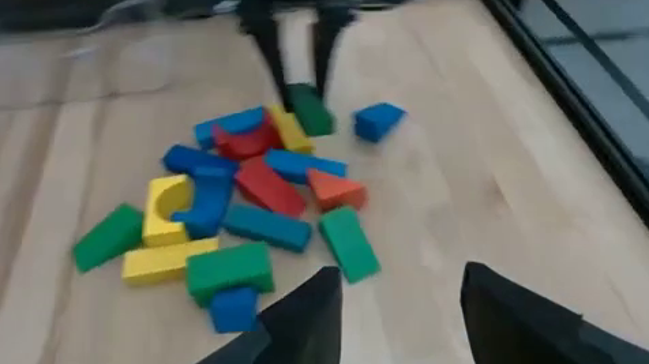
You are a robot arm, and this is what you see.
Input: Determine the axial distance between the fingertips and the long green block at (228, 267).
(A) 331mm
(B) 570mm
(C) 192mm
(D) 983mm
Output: (C) 192mm
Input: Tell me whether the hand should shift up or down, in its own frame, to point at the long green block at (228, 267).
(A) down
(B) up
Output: (A) down
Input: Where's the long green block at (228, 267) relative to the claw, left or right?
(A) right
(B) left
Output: (B) left
